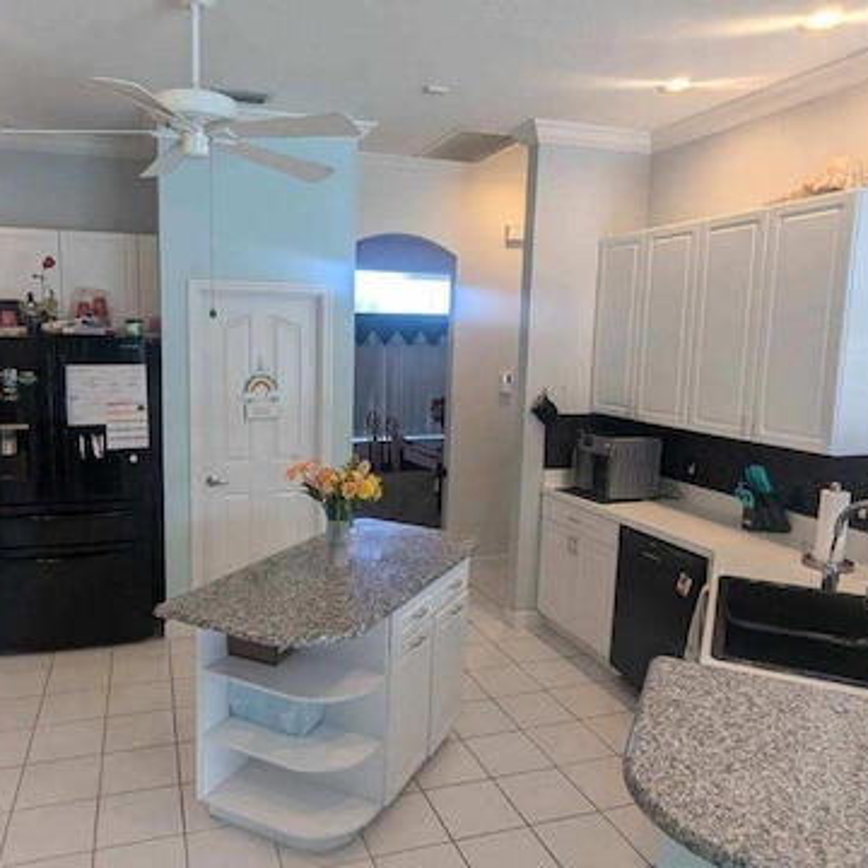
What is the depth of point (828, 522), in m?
2.88
